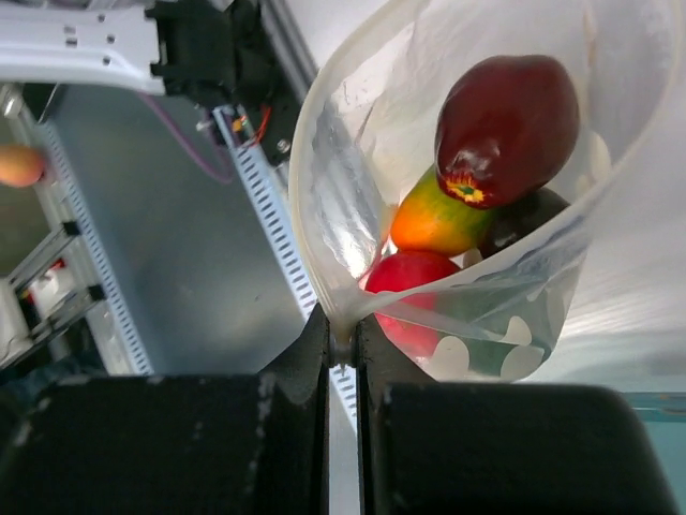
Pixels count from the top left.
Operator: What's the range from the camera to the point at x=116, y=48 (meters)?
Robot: 0.358 m
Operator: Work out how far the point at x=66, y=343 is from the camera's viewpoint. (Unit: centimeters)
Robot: 81.6 cm
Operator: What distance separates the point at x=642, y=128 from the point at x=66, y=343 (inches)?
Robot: 38.0 in
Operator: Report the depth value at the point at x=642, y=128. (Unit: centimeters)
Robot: 33.7 cm
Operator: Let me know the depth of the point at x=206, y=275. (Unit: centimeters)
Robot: 60.0 cm
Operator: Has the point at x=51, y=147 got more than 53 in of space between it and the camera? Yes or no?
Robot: no
